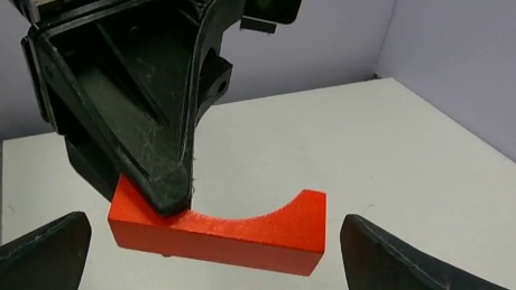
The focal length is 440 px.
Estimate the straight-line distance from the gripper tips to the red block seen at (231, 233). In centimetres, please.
0.8 centimeters.
